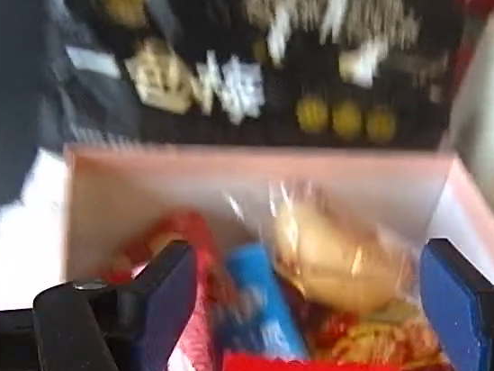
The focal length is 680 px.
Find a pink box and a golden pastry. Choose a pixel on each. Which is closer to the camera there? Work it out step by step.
Pink box: pixel (250, 172), depth ≈ 31.7 cm
Golden pastry: pixel (340, 253), depth ≈ 26.3 cm
Comparison: 26.3 < 31.7
Answer: golden pastry
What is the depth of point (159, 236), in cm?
30.3
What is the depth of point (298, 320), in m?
0.270
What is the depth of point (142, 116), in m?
0.376
